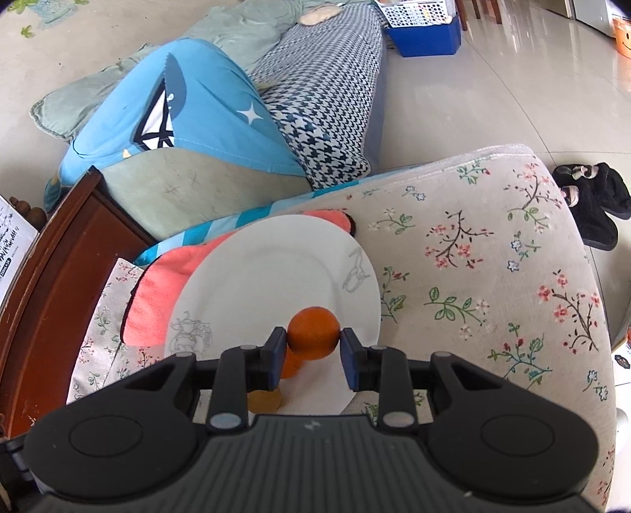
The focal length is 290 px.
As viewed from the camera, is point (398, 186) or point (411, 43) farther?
point (411, 43)

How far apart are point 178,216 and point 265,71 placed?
579mm

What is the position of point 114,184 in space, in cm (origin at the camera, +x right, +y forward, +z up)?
(-32.1, 38.9, 13.2)

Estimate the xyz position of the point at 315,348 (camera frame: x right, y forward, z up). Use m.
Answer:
(0.002, 0.134, -0.039)

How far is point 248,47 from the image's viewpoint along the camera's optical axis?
34.48 inches

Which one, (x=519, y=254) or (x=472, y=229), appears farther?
(x=472, y=229)

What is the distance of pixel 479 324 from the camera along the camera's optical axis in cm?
16.5

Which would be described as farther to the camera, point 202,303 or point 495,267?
point 202,303

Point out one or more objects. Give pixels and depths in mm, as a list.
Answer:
- orange (314, 329): 136 mm
- flowered cushion (473, 255): 194 mm
- yellowish fruit (264, 401): 177 mm

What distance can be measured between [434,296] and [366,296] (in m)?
0.049

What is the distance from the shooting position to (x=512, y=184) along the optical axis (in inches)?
8.02

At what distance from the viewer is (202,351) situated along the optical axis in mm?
245

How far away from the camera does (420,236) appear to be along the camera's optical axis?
8.86 inches

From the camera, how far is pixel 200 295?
275mm

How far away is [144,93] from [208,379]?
12.59 inches

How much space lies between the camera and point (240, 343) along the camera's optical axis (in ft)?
0.768

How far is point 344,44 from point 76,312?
916 millimetres

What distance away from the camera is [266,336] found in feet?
0.746
